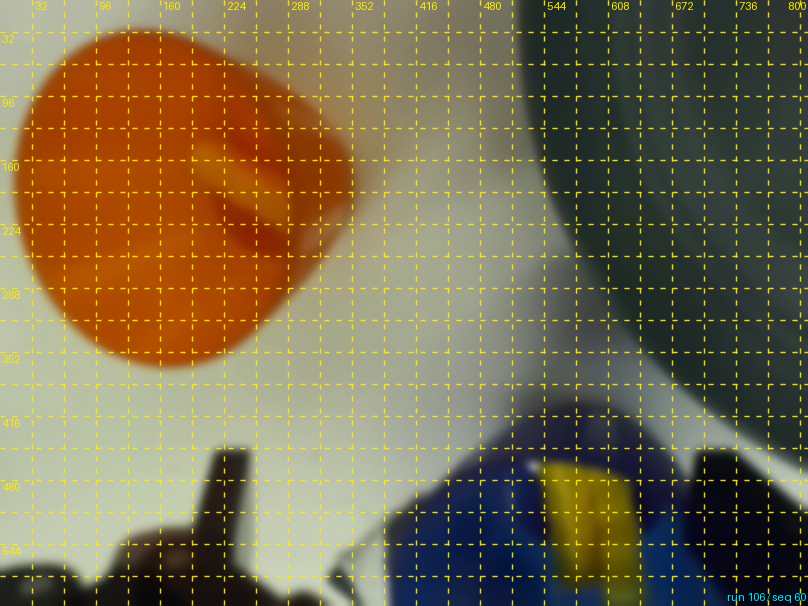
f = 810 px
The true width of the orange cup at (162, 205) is 8.0 cm.
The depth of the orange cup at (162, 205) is 25.1 cm.
